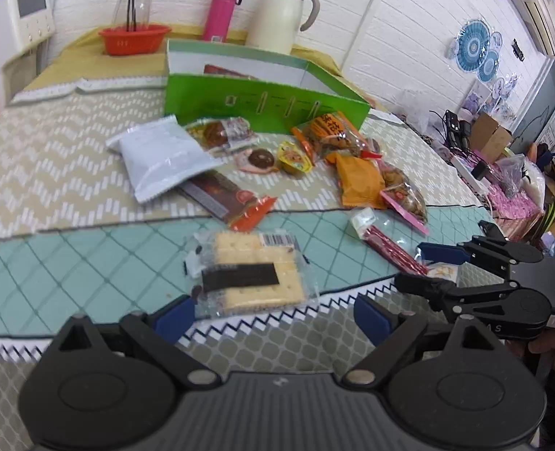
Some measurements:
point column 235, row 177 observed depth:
9.9 in
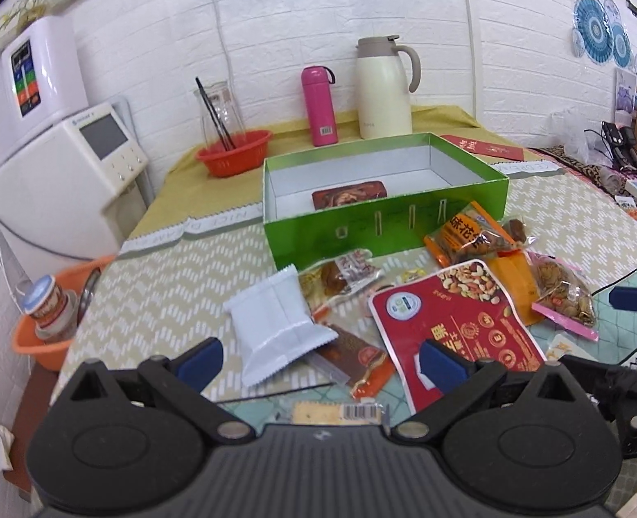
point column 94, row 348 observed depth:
10.9 in
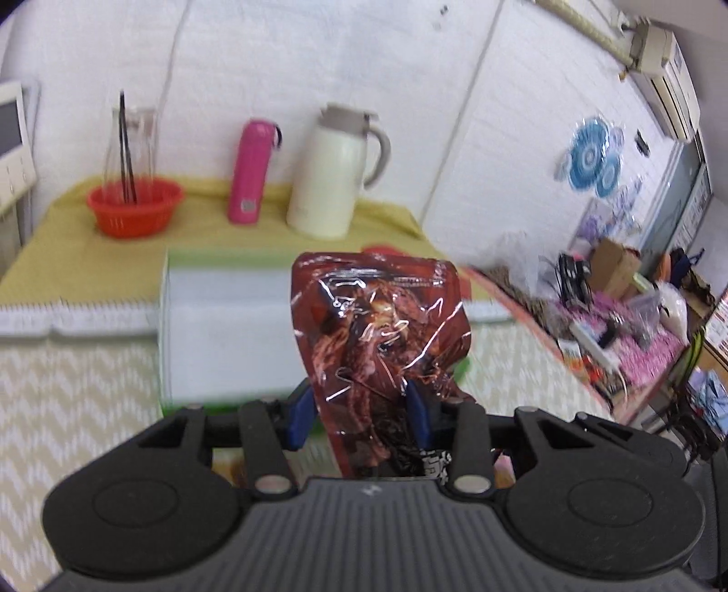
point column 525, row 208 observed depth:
40.6 in
